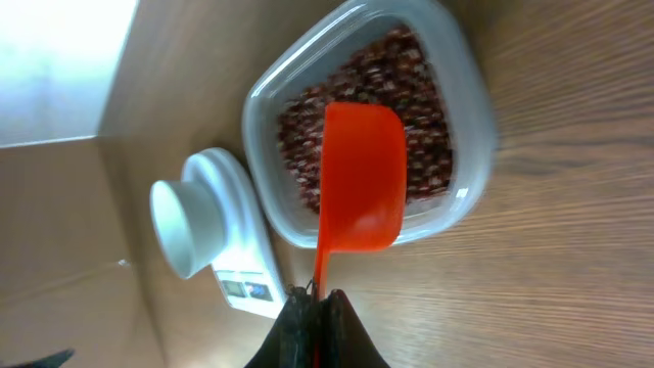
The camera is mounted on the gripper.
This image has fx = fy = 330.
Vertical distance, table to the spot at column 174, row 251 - 0.076m
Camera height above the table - 0.202m
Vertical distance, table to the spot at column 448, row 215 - 0.074m
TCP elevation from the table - 0.147m
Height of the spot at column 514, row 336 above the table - 0.000m
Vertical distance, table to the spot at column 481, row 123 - 0.070m
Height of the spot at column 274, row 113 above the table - 0.059m
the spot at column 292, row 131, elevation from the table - 0.051m
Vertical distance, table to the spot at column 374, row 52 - 0.048m
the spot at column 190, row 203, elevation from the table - 0.074m
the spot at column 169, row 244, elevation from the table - 0.078m
